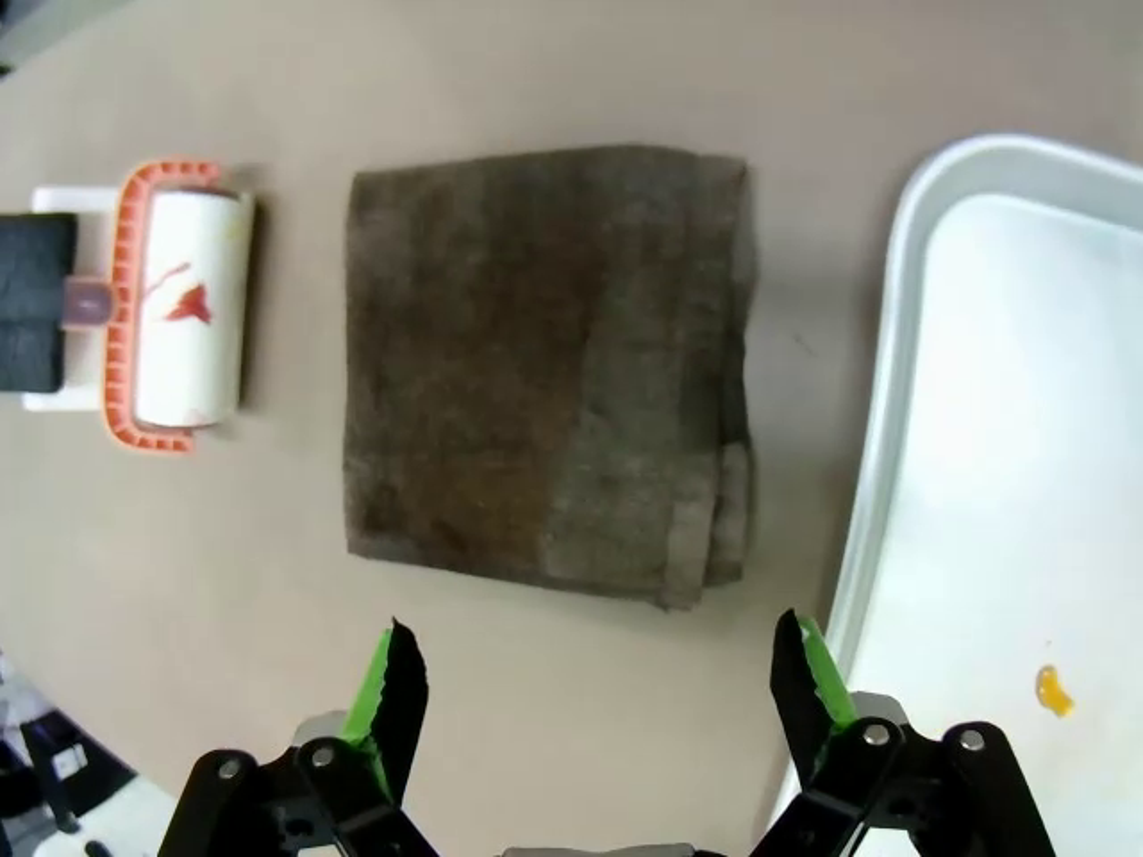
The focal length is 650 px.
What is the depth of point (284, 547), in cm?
30.5
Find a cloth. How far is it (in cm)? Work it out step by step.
Location: (538, 359)
Edges: (548, 585), (551, 151)
Size in the image = √((551 − 548)² + (585 − 151)²) = 434 px
Physical size ≈ 16.4 cm
Depth = focal length × physical size / size in the image = 650 × 16.4 / 434 = 24.6 cm
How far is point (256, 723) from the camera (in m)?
0.337
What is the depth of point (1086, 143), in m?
0.169
